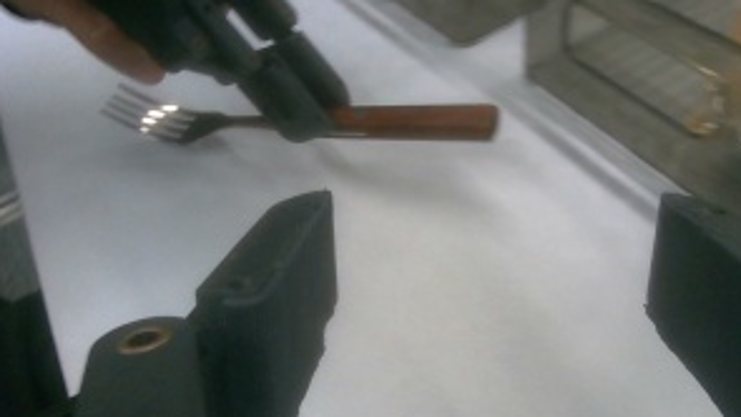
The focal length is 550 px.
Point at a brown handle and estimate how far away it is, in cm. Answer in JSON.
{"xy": [405, 121], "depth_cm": 23.1}
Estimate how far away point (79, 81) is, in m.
0.33
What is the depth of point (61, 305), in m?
0.23
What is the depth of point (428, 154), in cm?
26.9
